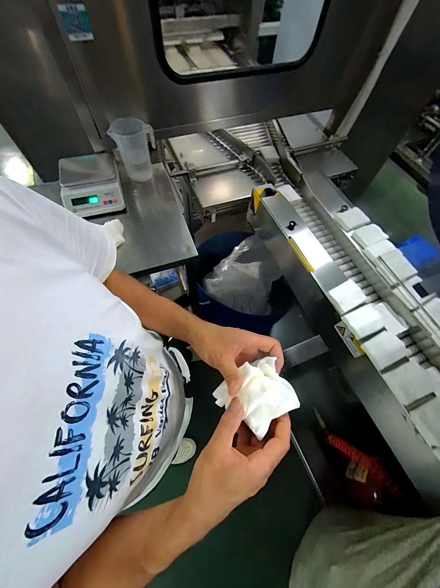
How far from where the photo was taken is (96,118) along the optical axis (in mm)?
769

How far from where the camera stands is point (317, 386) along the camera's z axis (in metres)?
1.344

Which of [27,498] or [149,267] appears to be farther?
[149,267]

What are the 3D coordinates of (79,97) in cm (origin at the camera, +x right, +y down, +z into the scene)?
(-44.9, -62.6, 73.1)

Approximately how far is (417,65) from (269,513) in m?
2.113

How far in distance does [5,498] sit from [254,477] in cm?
22.7

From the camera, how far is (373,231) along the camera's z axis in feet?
2.555

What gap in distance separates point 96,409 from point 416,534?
781mm

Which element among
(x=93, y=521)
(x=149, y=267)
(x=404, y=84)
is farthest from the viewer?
(x=404, y=84)

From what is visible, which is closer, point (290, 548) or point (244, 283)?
point (244, 283)

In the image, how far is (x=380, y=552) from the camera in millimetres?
571

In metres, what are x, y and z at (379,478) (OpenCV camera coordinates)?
(0.721, 0.830, 1.034)

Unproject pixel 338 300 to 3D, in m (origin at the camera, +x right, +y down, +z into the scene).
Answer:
(0.334, 0.017, 0.649)

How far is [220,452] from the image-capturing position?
280mm

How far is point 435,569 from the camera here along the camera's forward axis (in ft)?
1.593

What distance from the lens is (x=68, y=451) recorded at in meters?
0.194

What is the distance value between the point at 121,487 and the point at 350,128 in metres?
1.393

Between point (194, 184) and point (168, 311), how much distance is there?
718 mm

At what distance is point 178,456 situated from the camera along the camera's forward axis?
1.166 metres

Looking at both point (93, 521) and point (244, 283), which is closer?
point (93, 521)

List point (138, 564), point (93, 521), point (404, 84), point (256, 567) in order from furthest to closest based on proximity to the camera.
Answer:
point (256, 567) > point (404, 84) > point (138, 564) > point (93, 521)

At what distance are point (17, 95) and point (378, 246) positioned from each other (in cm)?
199.5

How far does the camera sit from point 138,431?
0.930 feet
